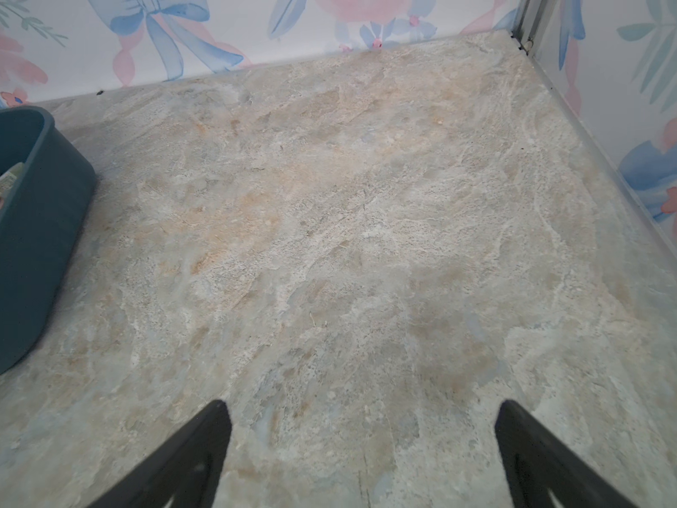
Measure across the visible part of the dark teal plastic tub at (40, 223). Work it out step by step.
Real span ≈ 20.6 cm
Opposite edges: (36, 107), (36, 340)
Apparent span = 340 − 107 = 233 px
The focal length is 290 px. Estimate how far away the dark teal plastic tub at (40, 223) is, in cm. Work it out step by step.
Distance = focal length × real span ÷ apparent span = 290 × 20.6 ÷ 233 = 25.6 cm
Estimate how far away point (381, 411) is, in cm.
19.2
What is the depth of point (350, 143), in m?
0.32
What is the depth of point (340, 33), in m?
0.41
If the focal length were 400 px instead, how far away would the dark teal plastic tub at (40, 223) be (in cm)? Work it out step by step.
Distance = focal length × real span ÷ apparent span = 400 × 20.6 ÷ 233 = 35.4 cm
